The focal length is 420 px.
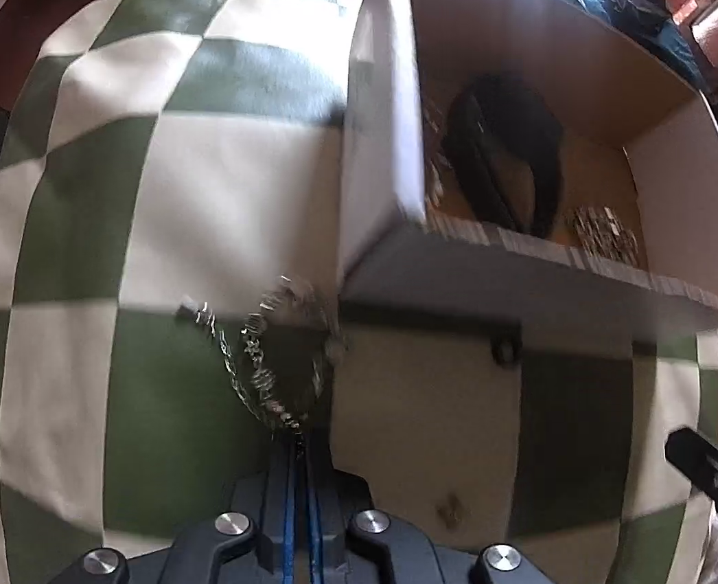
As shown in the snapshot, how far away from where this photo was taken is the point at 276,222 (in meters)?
0.145

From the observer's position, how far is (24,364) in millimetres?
129

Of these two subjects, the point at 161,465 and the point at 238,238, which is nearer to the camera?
the point at 161,465

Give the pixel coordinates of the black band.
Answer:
[506, 150]

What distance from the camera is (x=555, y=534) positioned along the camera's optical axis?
0.146 m

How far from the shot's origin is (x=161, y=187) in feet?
0.452

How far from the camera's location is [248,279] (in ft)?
0.451

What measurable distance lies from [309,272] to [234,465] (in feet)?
0.228

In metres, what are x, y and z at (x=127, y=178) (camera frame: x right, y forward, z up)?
(-0.085, 0.138, 0.045)

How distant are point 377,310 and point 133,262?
87mm

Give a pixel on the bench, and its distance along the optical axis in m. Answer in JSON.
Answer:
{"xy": [73, 245], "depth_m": 0.136}

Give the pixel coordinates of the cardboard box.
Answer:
[375, 135]

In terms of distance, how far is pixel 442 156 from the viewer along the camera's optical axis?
166 mm

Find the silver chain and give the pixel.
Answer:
[268, 356]

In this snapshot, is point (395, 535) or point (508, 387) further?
point (508, 387)

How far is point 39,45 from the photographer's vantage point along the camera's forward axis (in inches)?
24.35

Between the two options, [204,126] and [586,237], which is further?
[586,237]

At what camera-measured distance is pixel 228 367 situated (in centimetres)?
12.9

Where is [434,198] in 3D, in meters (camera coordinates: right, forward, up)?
(0.030, 0.160, 0.036)

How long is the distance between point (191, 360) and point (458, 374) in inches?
3.69

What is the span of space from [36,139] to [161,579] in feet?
0.719
